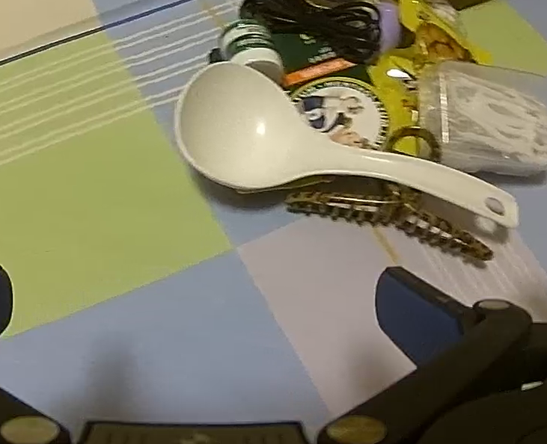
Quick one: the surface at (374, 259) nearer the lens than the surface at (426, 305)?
No.

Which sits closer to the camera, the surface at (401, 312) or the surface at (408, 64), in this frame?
The surface at (401, 312).

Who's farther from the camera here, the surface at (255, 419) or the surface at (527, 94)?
The surface at (527, 94).

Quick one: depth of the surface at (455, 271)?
285mm.

